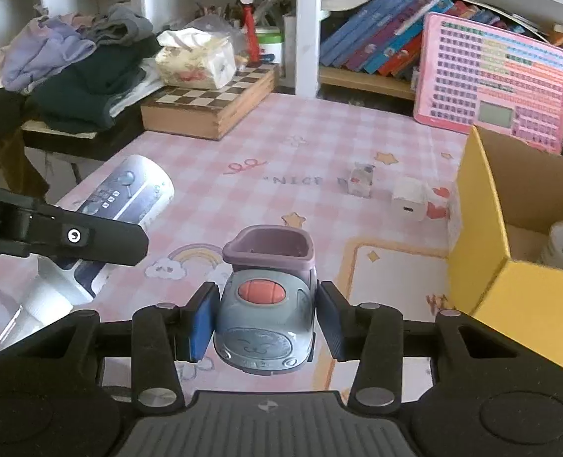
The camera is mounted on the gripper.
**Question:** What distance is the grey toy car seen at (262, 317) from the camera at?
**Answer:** It's 0.119 meters away.

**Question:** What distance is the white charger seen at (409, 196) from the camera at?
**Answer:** It's 0.405 meters away.

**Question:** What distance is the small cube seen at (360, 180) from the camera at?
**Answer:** It's 0.444 meters away.

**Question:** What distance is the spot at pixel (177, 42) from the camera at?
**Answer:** It's 0.555 meters away.

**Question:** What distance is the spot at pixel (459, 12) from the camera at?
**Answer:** It's 0.559 meters away.

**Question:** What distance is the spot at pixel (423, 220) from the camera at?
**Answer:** It's 0.414 meters away.

